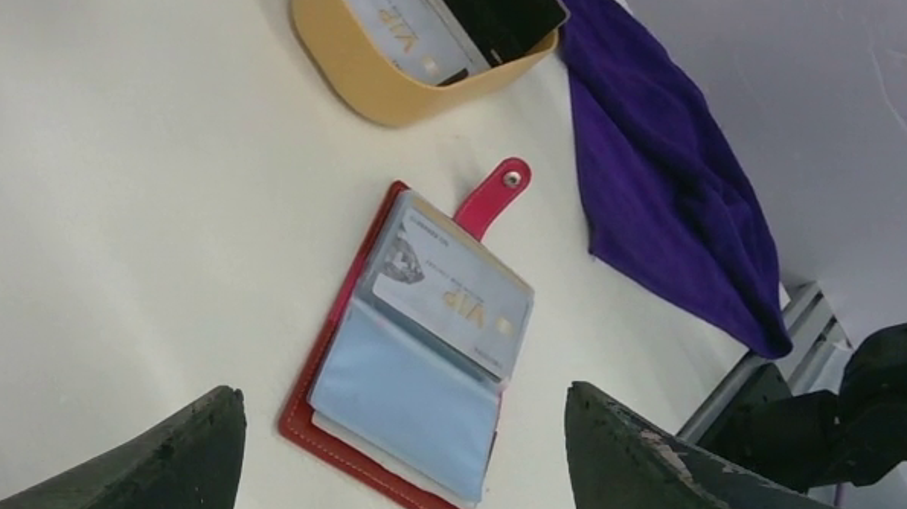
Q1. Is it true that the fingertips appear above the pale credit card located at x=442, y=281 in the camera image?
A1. no

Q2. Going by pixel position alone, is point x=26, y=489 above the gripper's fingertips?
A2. no

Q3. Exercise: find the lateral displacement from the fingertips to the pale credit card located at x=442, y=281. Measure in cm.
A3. right: 1.8 cm

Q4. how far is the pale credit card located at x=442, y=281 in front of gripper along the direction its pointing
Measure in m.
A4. 0.142 m

